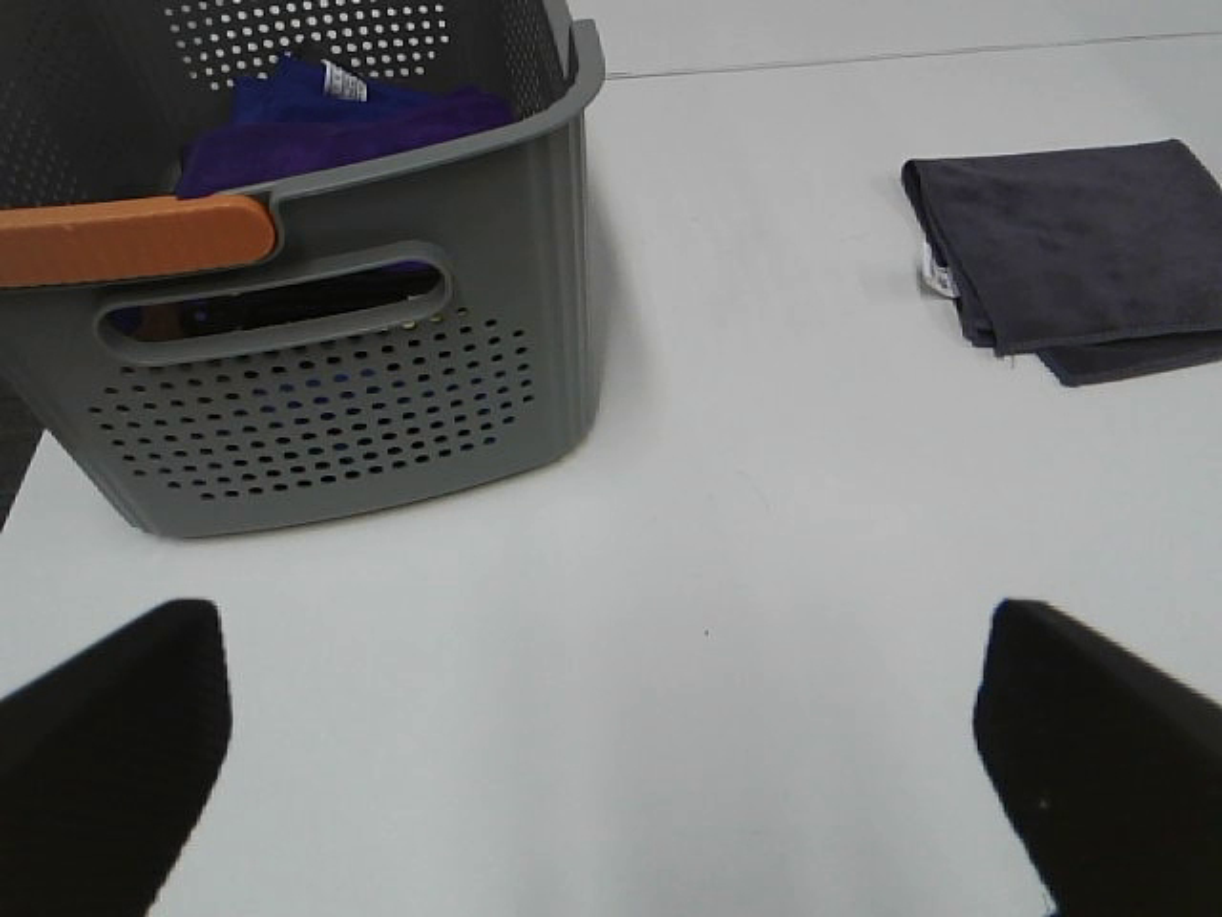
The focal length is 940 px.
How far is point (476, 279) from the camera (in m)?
0.319
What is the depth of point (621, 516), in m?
0.409
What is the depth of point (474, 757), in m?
0.346
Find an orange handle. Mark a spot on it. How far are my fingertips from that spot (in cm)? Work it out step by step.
Where the fingertips would meet: pixel (606, 664), depth ≈ 12.1 cm
Orange handle: pixel (134, 241), depth ≈ 26.9 cm
Ahead = object depth − fingertip depth = 26.9 − 12.1 = 14.8 cm
Right of the fingertips ≈ -13.4 cm
Down from the fingertips ≈ -8.1 cm
Straight-line distance = √(ahead² + right² + down²) = √(14.8² + (-13.4)² + (-8.1)²) = 21.5 cm
